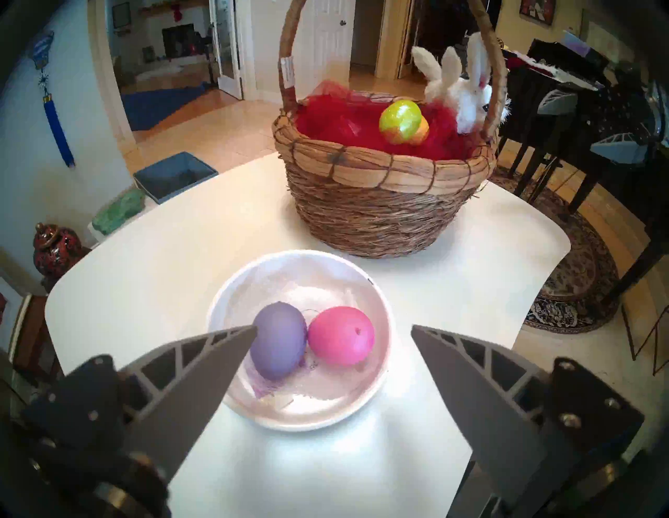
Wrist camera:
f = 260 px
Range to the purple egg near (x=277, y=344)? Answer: That's 17 cm.
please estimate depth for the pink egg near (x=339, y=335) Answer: Approximately 16 cm.
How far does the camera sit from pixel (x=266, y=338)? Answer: 17 cm, roughly.
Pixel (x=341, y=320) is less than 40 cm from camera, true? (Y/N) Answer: Y
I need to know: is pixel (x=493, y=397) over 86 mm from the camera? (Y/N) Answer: N
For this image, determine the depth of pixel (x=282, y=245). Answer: It's roughly 30 cm from the lens.
